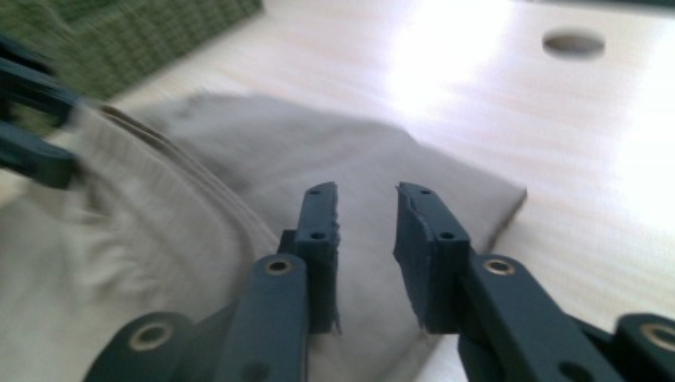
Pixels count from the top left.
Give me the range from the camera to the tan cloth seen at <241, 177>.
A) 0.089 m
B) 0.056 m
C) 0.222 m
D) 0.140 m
C
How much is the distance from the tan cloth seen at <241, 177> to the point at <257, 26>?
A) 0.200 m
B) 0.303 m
B
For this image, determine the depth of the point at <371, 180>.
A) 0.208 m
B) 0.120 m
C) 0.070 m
A
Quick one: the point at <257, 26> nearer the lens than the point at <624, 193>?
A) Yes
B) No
B
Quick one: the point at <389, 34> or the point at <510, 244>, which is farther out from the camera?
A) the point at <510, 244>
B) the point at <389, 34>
B
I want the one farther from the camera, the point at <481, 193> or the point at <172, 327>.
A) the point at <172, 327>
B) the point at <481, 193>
B
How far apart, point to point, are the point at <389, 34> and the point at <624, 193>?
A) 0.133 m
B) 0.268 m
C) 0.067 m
B
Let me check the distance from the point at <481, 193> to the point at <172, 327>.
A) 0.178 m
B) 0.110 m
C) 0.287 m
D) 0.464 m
A
